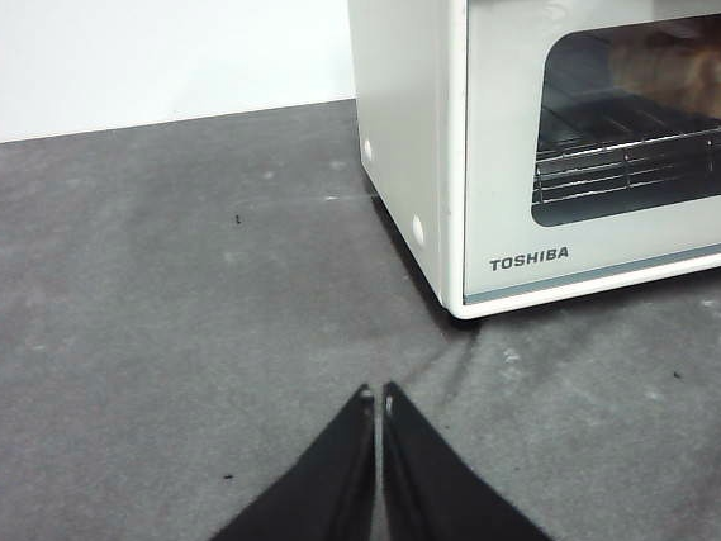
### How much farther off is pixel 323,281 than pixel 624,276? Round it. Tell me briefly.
I'd say 8 centimeters.

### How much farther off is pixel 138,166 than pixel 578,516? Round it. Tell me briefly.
I'd say 34 centimeters.

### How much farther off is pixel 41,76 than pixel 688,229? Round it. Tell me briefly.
I'd say 33 centimeters.

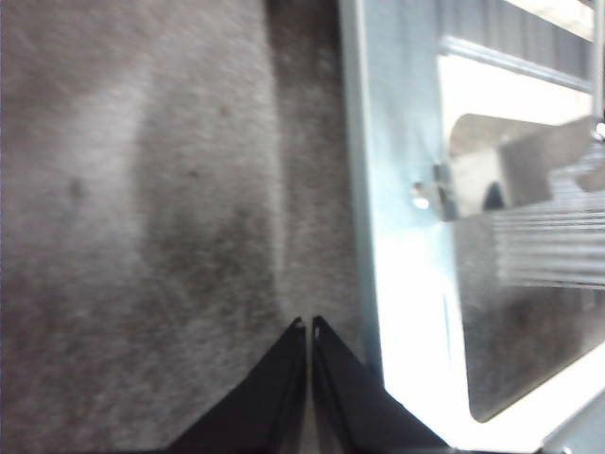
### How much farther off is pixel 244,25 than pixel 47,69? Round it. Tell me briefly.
I'd say 3 centimeters.

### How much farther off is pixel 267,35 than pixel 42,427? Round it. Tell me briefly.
I'd say 4 centimeters.

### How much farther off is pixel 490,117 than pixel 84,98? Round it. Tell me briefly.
I'd say 10 centimeters.

